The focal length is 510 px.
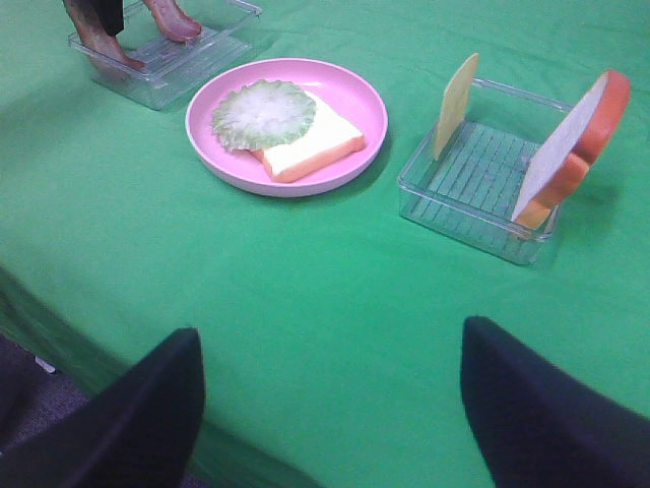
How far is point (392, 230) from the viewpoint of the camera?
461mm

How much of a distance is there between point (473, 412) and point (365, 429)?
252 millimetres

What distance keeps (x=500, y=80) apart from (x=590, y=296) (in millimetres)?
309

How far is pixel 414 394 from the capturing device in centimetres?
36.1

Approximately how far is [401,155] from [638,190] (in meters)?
0.23

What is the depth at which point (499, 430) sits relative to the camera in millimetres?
100

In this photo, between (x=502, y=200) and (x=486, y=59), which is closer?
(x=502, y=200)

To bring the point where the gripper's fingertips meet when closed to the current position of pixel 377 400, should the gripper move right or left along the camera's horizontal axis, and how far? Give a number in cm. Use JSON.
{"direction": "right", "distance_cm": 3.6}

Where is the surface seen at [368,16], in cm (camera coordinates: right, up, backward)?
(6.0, 29.2, -71.6)

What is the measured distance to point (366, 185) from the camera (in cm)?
49.8

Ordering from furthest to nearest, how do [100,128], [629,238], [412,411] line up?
[100,128]
[629,238]
[412,411]

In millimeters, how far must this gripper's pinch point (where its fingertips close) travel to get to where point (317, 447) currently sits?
246

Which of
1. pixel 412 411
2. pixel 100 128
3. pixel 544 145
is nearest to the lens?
pixel 412 411

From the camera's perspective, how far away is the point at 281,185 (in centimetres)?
45.5

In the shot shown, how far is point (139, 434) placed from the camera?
0.268ft

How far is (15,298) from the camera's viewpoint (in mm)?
468

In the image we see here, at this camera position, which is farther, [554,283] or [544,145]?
[544,145]

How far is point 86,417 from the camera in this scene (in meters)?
0.08

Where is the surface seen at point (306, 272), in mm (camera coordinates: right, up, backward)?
(-16, -40, -428)

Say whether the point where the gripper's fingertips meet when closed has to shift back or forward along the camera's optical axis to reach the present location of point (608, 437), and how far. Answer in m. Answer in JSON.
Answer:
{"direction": "back", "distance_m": 0.050}

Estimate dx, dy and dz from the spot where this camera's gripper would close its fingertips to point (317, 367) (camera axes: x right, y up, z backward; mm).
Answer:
(-6, -73, -252)

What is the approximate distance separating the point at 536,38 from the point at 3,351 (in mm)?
1235

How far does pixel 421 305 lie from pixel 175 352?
32.9cm

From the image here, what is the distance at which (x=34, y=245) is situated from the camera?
1.459 feet

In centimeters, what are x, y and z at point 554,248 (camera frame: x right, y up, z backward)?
(20.2, -2.1, -45.2)

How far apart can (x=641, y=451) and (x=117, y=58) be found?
64.3cm

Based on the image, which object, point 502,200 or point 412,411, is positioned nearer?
point 412,411
